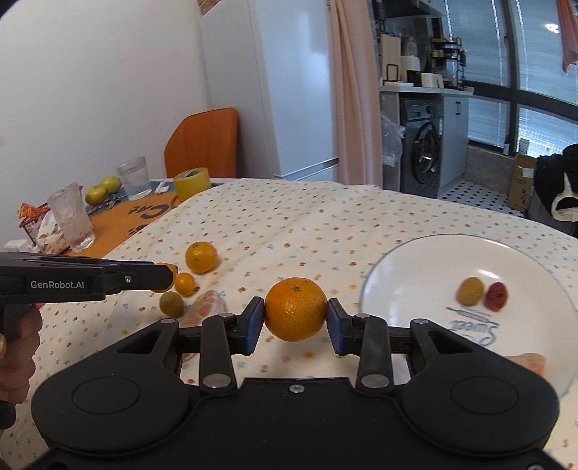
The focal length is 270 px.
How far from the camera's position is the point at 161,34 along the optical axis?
92.2cm

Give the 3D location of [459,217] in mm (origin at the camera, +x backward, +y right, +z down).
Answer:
(-357, 248, -33)

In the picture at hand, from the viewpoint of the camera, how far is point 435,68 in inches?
79.51

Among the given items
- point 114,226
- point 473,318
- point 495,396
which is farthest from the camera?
point 114,226

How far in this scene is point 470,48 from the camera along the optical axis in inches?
66.63

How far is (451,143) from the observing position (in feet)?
6.19

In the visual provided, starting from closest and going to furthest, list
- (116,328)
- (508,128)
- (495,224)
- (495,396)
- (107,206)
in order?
(495,396)
(116,328)
(495,224)
(107,206)
(508,128)

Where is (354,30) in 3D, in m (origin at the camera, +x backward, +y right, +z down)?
(-0.910, 0.256, -0.917)

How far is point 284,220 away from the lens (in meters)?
0.40

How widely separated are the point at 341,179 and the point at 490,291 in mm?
1088

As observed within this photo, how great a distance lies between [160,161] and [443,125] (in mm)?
1945

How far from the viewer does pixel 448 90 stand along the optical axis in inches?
61.67

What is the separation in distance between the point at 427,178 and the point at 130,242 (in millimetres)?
1886

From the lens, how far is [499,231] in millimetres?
311

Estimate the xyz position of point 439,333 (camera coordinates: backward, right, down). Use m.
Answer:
(-0.077, 0.048, 0.032)

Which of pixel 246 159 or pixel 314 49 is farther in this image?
pixel 246 159

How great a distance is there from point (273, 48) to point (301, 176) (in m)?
0.54

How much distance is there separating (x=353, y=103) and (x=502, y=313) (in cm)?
110.4

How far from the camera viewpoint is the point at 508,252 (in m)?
0.22

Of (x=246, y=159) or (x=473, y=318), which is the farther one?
(x=246, y=159)

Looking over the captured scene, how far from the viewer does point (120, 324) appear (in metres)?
0.24

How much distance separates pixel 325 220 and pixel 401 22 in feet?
8.76
